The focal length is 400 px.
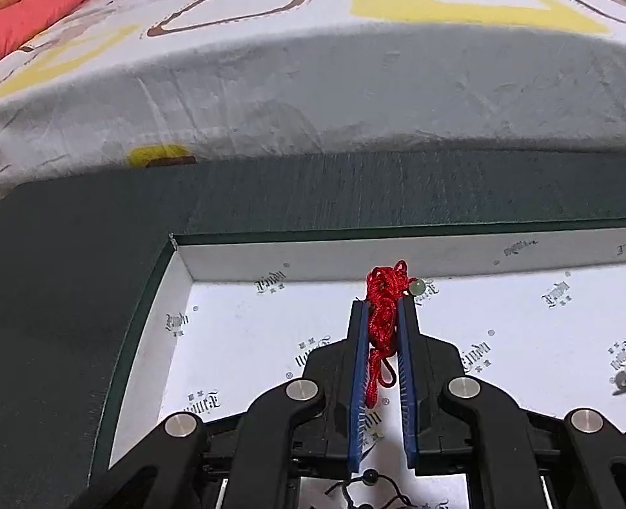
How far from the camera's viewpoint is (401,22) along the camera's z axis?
283 millimetres

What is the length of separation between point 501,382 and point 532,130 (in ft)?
0.803

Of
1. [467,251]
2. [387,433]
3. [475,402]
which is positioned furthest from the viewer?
[467,251]

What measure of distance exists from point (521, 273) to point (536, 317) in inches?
1.08

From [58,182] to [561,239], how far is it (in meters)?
0.454

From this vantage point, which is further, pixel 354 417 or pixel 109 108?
pixel 109 108

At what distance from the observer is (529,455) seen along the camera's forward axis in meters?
0.055

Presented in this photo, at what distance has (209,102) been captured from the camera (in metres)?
0.334

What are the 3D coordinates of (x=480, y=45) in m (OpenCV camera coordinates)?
(0.134, -0.172, 0.272)

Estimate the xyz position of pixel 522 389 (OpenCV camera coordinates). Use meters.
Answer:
(0.089, 0.062, 0.149)

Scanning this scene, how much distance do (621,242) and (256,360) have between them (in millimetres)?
202

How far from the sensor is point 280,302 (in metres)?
0.202

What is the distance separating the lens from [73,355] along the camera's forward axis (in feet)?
0.671

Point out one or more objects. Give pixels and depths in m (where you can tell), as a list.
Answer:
- red cord necklace (382, 321)
- shallow white-lined box (443, 257): 0.187 m
- bed (379, 73): 0.299 m

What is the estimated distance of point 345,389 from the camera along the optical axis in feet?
0.274

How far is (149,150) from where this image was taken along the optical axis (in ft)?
1.187

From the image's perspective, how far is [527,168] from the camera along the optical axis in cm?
27.5

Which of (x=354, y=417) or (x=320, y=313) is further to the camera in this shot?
(x=320, y=313)
